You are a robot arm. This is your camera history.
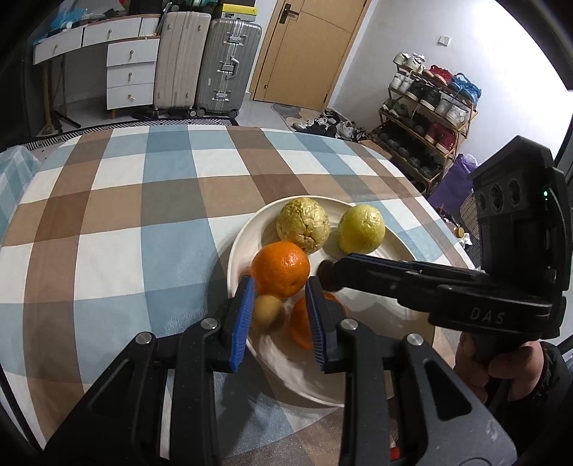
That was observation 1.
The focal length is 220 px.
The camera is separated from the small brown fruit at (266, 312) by 0.131 m.
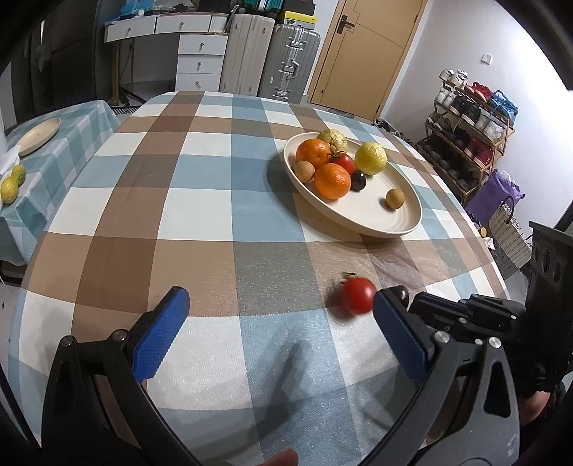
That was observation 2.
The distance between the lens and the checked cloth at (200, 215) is 0.190 m.
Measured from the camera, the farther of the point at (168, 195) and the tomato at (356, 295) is the point at (168, 195).
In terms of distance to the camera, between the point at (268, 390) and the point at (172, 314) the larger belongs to the point at (268, 390).
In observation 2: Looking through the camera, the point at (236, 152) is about 0.272 m away.
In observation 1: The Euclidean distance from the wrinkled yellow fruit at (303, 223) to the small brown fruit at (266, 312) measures 0.072 m.
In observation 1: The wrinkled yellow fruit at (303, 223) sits 0.169 m from the camera.
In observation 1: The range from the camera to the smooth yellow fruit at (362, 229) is 0.189 m.
